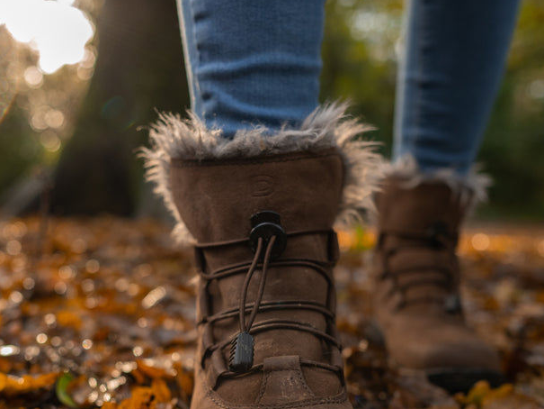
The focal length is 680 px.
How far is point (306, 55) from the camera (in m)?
0.376
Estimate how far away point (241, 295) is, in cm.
36.1
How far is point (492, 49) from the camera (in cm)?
53.5
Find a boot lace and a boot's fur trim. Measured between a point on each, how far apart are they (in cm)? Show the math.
Boot lace: at (246, 311), depth ≈ 36.4 cm
Boot's fur trim: at (269, 142), depth ≈ 36.2 cm
Offset across the image ≈ 9.0 cm
Depth offset = 36.4 − 36.2 = 0.2 cm
Straight-line distance = √(offset across the image² + depth offset²) = √(9.0² + 0.2²) = 9.0 cm
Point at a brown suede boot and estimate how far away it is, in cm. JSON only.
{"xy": [263, 340], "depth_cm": 35.8}
